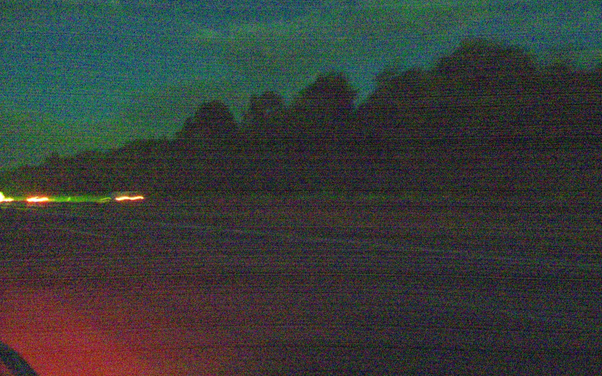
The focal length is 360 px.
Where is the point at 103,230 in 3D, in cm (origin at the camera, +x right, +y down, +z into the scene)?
(-853, 179, 1538)

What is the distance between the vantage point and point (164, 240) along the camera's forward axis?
1131 cm

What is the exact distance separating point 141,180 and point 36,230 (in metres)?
54.4

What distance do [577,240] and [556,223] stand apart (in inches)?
20.6

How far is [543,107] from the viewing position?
93.1 feet

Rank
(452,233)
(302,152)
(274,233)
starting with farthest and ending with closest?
(302,152) → (274,233) → (452,233)

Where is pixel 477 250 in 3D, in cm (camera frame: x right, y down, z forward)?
(417, 145, 838)

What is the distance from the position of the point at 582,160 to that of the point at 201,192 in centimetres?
4998

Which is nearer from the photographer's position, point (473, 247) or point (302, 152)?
point (473, 247)

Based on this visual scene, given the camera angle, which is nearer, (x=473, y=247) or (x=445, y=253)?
(x=445, y=253)

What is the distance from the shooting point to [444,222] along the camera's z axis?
9.60 m

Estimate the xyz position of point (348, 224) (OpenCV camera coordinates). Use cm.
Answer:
(157, 117, 1163)

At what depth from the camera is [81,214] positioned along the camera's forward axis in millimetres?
27628

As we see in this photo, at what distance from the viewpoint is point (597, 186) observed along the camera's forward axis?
26403 mm

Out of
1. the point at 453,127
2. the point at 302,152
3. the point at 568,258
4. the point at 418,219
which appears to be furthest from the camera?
the point at 302,152

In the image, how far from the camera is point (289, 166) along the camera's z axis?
1732 inches

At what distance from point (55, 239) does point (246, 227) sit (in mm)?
6709

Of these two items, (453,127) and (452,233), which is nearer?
(452,233)

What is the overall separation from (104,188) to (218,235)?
257ft

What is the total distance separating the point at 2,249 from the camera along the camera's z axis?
10384 millimetres

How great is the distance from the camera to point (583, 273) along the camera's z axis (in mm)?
5971

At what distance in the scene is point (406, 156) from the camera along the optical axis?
31.9m

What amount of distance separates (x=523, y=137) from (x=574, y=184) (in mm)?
6496
